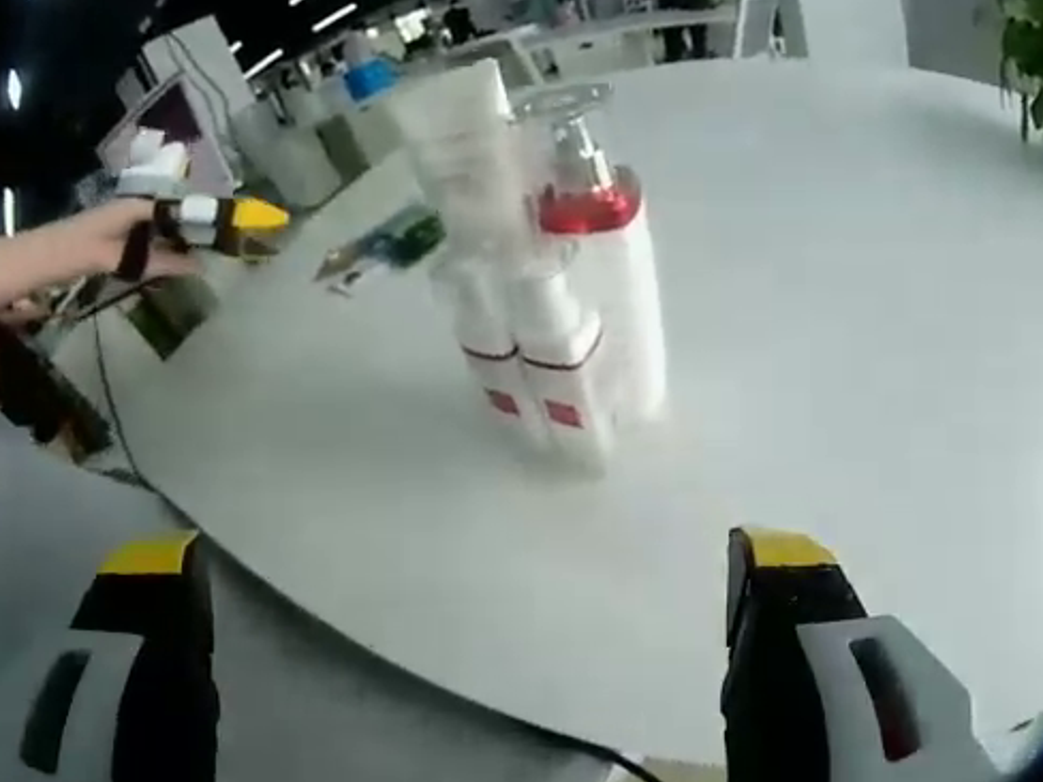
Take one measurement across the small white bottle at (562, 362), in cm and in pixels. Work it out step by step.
Actual size ≈ 3.1 cm
Edge pixels: (527, 374), (602, 350)
Size in pixels = √((602 − 527)² + (374 − 350)²) = 79 px
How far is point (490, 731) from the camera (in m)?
0.14
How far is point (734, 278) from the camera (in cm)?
27.8
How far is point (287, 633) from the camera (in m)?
0.21
